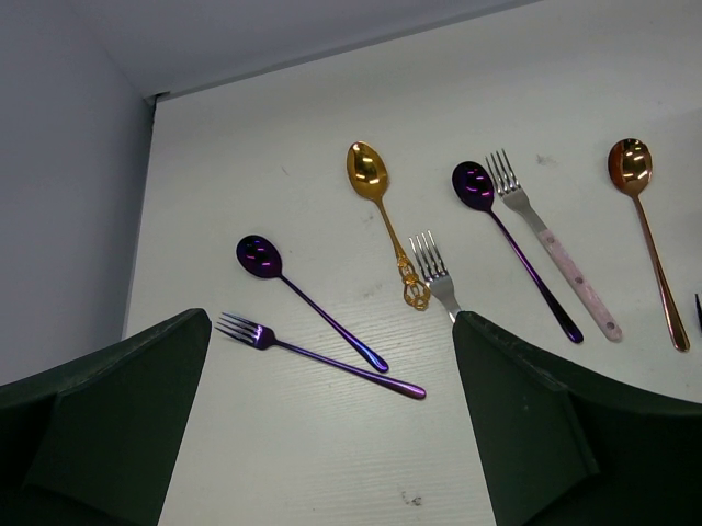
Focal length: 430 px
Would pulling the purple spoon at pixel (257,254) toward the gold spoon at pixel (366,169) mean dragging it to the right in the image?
Yes

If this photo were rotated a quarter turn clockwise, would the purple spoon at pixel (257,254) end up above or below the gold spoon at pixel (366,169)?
Above

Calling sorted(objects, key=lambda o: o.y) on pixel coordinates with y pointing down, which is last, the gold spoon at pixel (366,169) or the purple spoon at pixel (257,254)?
The purple spoon

